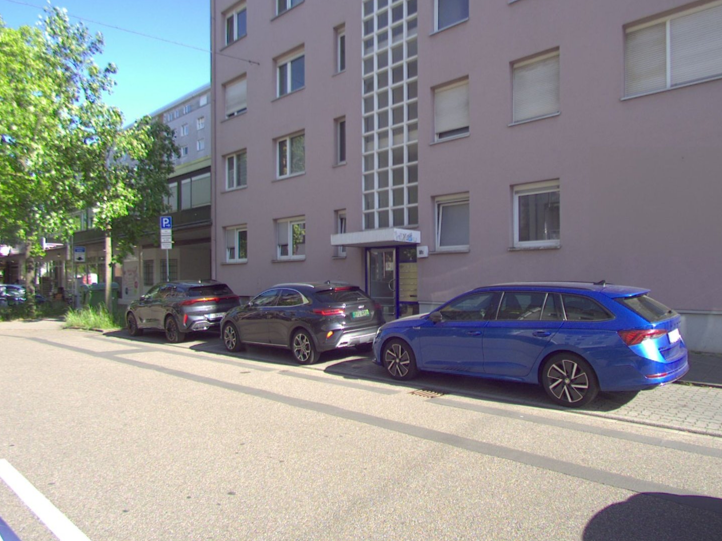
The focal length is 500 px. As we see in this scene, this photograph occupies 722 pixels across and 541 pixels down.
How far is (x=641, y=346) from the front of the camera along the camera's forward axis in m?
5.45

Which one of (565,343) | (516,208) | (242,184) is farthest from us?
(242,184)

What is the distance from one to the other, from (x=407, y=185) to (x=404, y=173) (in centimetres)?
39

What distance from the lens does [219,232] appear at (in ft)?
65.5

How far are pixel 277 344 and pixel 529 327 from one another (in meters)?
5.38

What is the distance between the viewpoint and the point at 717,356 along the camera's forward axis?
8112 millimetres

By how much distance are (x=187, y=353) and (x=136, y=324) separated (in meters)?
4.36

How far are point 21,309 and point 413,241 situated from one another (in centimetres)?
1912

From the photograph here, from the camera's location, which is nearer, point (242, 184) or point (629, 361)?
point (629, 361)

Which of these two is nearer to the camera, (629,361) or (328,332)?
(629,361)

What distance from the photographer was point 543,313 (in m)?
6.19

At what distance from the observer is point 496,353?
257 inches

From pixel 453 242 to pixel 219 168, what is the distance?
37.2ft

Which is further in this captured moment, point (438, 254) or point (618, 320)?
point (438, 254)

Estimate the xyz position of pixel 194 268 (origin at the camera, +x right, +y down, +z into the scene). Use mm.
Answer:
(-9624, -139, 29512)

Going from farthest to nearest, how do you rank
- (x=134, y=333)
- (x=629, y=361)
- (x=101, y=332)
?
(x=101, y=332), (x=134, y=333), (x=629, y=361)

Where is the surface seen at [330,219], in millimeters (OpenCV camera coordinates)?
(-911, -1537, 15415)

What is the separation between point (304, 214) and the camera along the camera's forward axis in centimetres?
1628

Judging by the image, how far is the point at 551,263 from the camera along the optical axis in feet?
34.4

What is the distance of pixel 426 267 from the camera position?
1282 cm

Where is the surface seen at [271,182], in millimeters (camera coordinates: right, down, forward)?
(-3084, -3002, 17615)

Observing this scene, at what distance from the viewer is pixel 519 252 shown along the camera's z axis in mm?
10989

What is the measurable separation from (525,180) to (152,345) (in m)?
10.3
